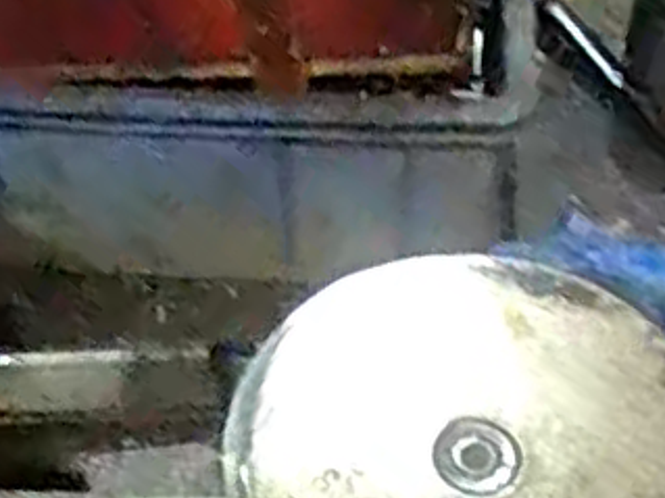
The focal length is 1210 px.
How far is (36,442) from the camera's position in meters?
0.514

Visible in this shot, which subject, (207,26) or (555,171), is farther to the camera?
(555,171)

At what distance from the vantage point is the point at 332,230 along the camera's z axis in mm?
683

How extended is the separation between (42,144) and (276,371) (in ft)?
0.751

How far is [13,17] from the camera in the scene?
594mm

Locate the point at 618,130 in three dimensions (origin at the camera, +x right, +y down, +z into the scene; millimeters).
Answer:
(174, -72, 762)

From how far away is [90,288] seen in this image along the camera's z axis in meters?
0.706

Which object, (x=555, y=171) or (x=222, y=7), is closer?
(x=222, y=7)

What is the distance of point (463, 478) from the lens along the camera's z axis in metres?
0.457

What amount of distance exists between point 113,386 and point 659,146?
39.7 cm

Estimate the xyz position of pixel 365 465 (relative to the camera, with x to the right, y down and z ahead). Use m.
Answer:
(0.013, 0.082, 0.456)

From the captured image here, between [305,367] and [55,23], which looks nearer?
[305,367]

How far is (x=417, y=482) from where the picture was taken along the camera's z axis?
1.497 ft

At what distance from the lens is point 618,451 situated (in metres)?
0.466

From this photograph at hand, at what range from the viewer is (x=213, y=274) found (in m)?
0.743

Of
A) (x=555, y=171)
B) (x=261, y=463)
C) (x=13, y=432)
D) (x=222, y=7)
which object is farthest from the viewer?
(x=555, y=171)

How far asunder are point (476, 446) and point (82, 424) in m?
0.172

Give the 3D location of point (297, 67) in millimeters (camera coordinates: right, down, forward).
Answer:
(-17, -87, 590)

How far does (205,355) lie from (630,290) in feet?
0.747

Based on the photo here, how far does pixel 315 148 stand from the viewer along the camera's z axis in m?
0.646

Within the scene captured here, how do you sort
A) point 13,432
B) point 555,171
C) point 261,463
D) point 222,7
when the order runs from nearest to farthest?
point 261,463
point 13,432
point 222,7
point 555,171

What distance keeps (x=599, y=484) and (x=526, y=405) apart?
4.2cm

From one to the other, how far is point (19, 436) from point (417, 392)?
173 millimetres
